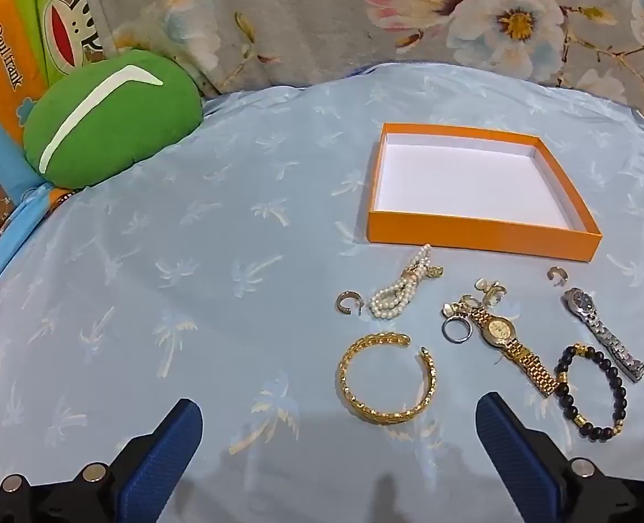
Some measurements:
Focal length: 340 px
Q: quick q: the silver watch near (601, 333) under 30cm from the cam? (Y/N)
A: Y.
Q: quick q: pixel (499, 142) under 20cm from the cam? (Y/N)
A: N.
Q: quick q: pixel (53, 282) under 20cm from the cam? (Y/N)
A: N.
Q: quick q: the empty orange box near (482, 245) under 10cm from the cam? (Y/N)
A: N.
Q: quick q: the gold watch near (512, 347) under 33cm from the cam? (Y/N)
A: Y.
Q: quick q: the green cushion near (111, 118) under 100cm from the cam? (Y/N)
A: Y.
